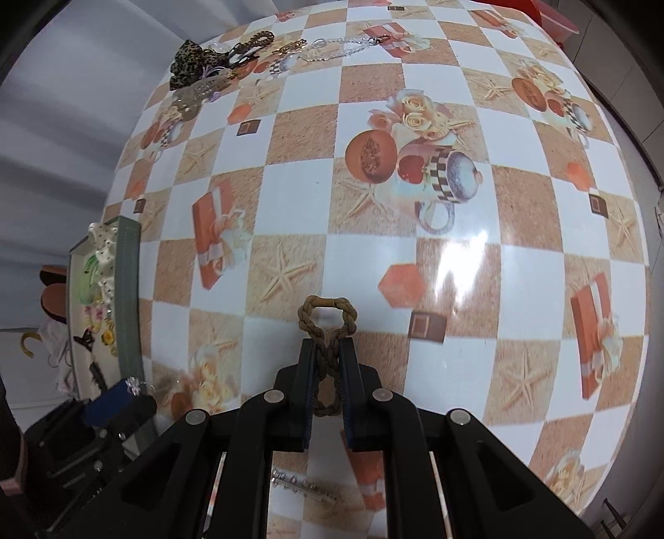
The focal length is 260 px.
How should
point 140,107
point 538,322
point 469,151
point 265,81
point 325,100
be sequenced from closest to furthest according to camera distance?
point 538,322
point 469,151
point 325,100
point 265,81
point 140,107

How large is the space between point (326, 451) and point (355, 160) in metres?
0.231

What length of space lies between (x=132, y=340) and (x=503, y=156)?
0.407 metres

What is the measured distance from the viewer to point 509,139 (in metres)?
0.149

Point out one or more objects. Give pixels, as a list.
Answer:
- braided brown band (328, 331)

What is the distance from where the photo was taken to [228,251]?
0.683 ft

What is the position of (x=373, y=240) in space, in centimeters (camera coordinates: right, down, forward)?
(3.4, -3.0, 17.5)

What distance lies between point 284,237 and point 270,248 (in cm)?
1.5

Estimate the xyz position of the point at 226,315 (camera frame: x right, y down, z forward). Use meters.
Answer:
(-0.083, 0.028, 0.202)

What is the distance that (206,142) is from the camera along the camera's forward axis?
0.774 ft

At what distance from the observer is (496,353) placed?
14.3 cm

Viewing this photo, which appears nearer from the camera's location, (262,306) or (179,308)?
(262,306)

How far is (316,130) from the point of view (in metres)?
0.198

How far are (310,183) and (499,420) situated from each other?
236 mm

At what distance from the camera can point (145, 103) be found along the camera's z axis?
313 millimetres

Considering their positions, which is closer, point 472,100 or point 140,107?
point 472,100

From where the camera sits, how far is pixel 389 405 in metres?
0.066

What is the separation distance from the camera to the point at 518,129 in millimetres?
146
